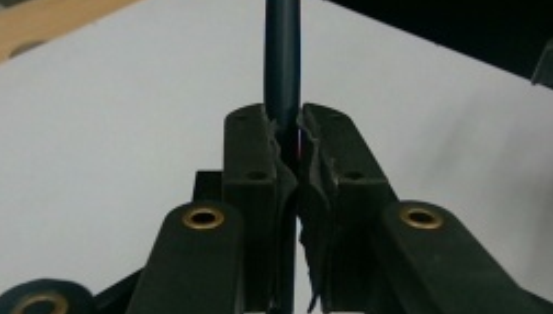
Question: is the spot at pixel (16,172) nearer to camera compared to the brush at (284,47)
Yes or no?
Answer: No

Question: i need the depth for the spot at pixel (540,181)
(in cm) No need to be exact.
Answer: Roughly 35 centimetres

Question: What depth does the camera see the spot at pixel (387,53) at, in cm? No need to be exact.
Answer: Roughly 46 centimetres

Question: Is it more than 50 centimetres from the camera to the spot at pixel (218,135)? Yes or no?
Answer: No

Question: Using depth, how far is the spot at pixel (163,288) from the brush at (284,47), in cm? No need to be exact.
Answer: Roughly 6 centimetres

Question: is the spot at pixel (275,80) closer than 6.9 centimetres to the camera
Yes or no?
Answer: No

